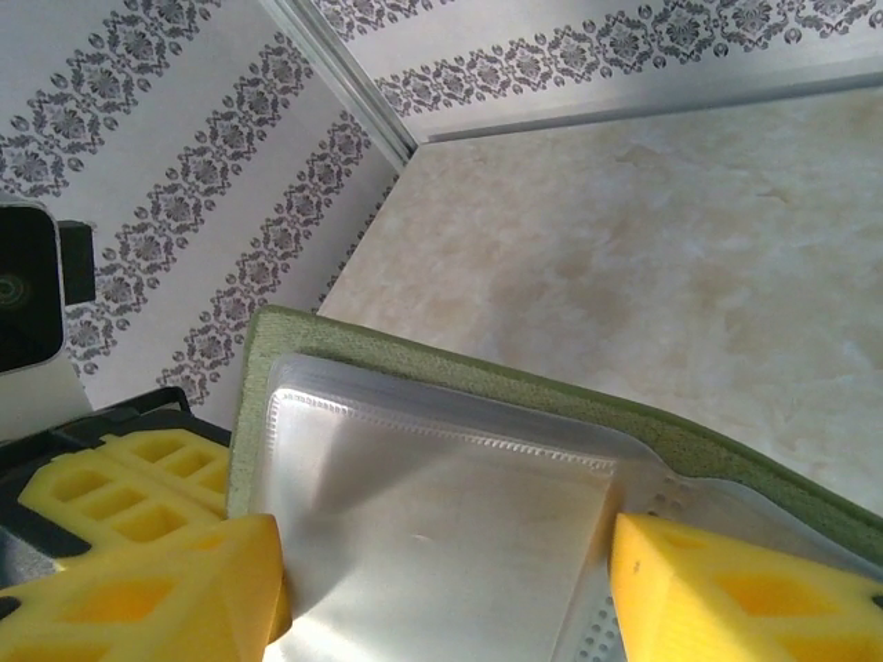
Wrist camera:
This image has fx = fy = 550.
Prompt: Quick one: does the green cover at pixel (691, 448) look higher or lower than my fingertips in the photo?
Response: Higher

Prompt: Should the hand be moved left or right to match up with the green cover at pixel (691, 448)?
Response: Right

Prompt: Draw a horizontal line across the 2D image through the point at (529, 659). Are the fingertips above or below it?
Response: Above

